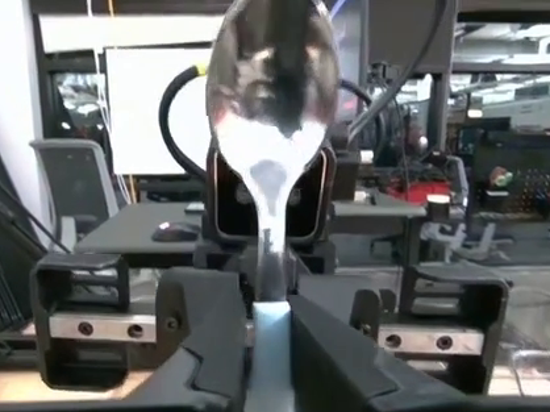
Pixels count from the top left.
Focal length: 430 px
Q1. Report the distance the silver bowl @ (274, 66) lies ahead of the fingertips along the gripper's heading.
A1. 1.5 cm.

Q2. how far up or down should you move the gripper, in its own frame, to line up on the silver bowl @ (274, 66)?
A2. Up: 5.8 cm.

